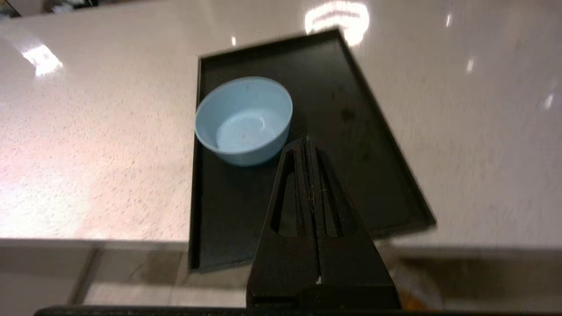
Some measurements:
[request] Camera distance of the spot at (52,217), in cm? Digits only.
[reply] 35.7
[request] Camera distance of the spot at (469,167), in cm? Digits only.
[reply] 30.8
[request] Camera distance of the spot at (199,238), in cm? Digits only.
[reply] 31.1
